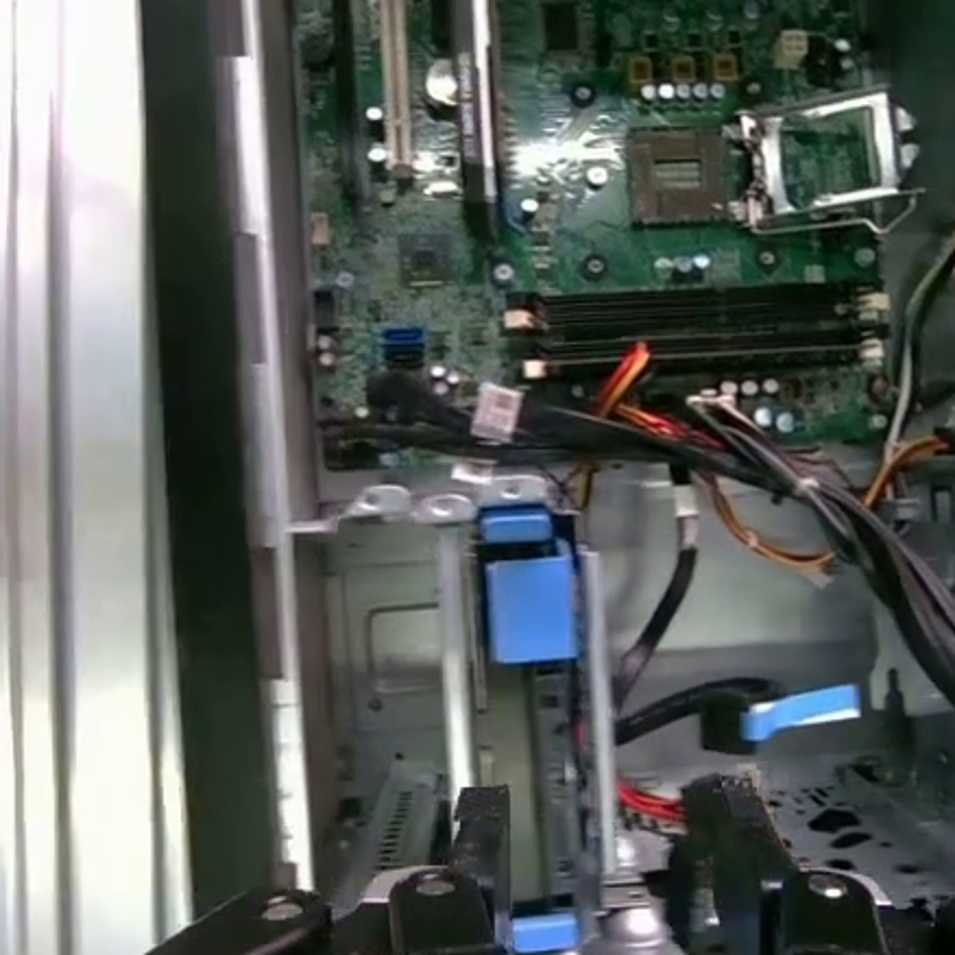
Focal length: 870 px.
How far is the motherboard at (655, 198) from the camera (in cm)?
36.0
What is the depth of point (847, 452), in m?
0.381
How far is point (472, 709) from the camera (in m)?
0.225
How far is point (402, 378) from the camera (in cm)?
30.9
